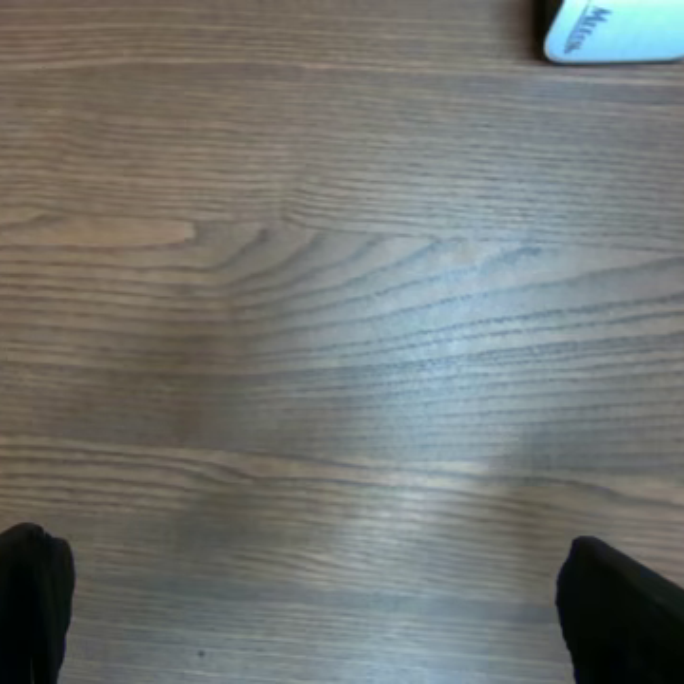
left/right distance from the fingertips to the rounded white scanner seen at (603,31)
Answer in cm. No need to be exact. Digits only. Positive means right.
+15
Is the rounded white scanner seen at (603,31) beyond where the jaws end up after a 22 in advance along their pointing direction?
No
